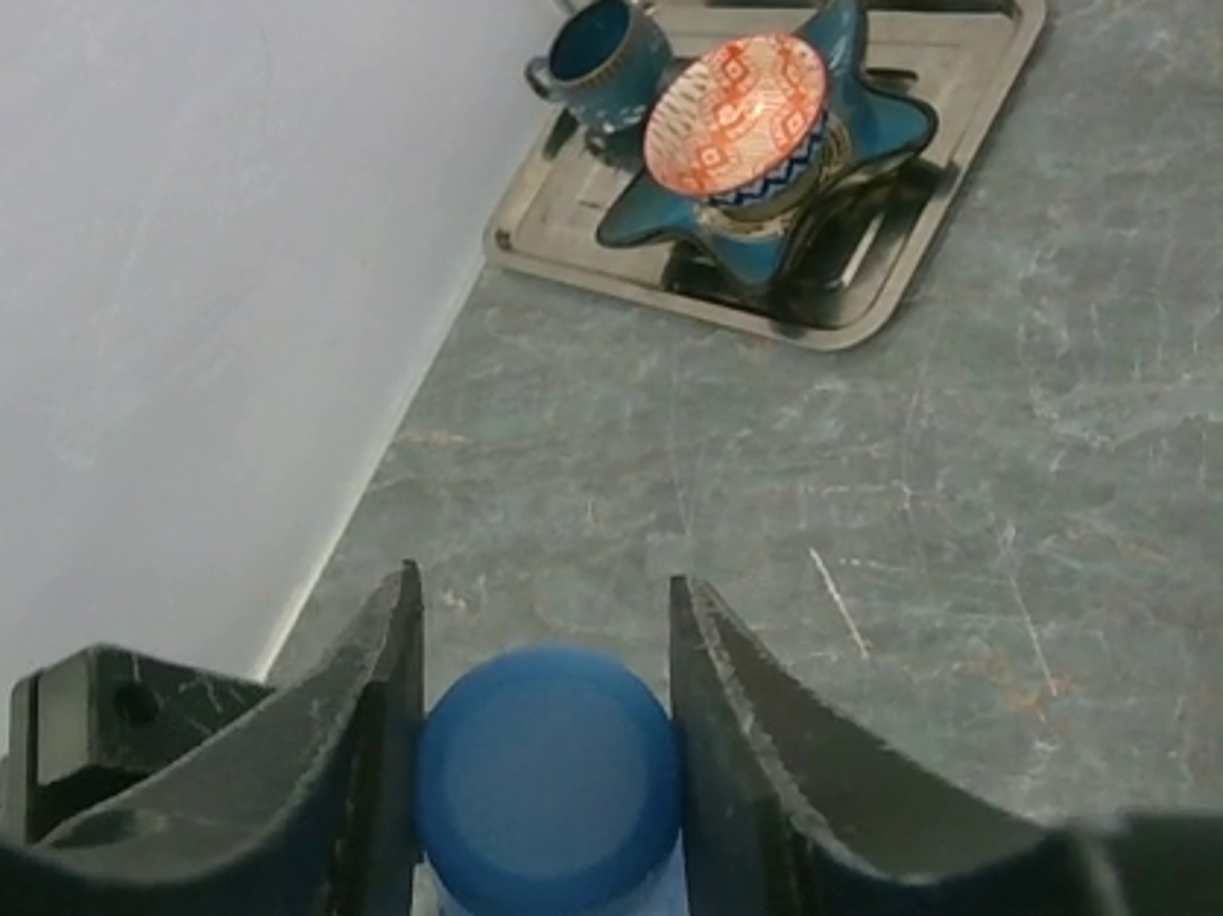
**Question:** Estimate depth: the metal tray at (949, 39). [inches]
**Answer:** Roughly 27.3 inches from the viewpoint.

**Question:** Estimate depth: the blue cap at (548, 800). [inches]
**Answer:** Roughly 5.0 inches from the viewpoint.

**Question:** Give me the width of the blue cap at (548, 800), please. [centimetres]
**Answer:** I'd say 3.1 centimetres.

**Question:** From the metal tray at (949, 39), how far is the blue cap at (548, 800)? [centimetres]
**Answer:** Just about 67.6 centimetres.

